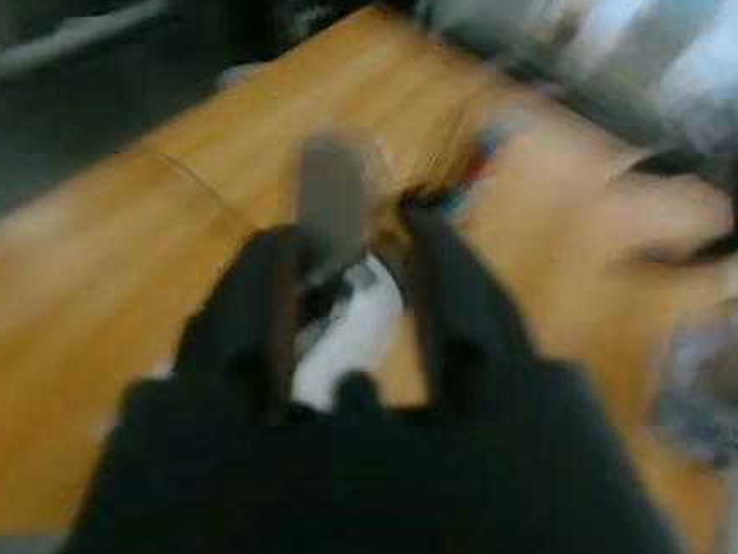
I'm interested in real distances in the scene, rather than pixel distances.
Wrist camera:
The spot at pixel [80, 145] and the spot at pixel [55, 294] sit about 125 centimetres from each other.
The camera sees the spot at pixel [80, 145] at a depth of 154 centimetres.
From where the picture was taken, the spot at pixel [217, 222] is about 61 centimetres away.
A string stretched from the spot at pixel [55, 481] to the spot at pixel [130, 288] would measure 20 centimetres.
